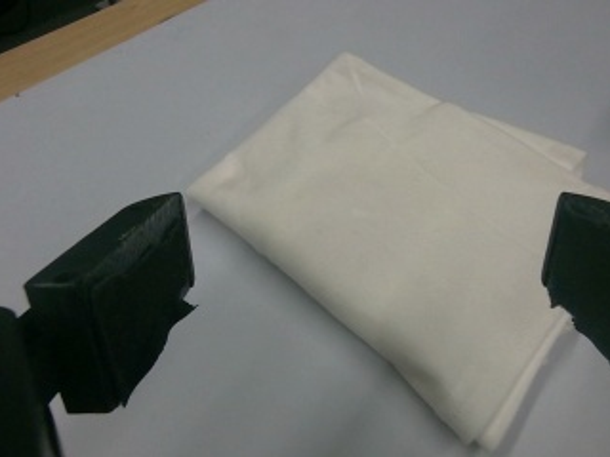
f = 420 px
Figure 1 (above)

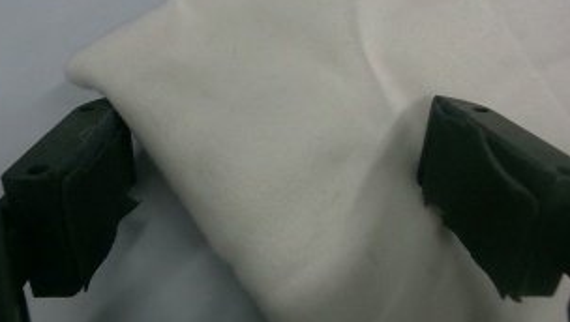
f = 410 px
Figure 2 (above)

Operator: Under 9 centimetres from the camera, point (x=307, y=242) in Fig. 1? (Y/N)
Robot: N
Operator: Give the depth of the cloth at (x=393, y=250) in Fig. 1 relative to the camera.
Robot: Looking through the camera, the cloth at (x=393, y=250) in Fig. 1 is about 18.5 centimetres away.
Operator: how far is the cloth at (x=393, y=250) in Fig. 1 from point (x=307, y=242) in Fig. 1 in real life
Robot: Straight-line distance, point (x=307, y=242) in Fig. 1 to the cloth at (x=393, y=250) in Fig. 1: 3.9 centimetres.
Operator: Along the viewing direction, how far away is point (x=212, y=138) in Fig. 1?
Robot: The picture puts point (x=212, y=138) in Fig. 1 at a depth of 27.2 centimetres.
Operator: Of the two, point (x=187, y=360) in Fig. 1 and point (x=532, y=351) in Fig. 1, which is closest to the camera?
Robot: Depth-wise, of point (x=187, y=360) in Fig. 1 and point (x=532, y=351) in Fig. 1, the nearer is point (x=532, y=351) in Fig. 1.
